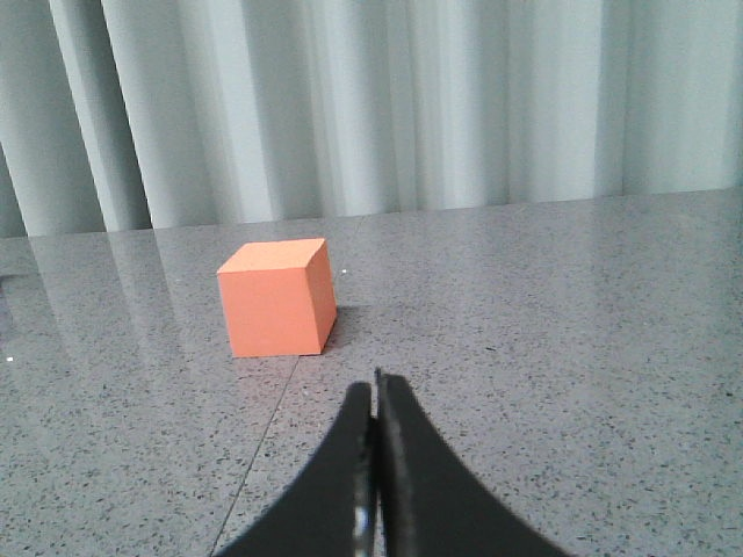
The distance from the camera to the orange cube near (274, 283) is 0.361 m.
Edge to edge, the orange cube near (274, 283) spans 0.081 m.
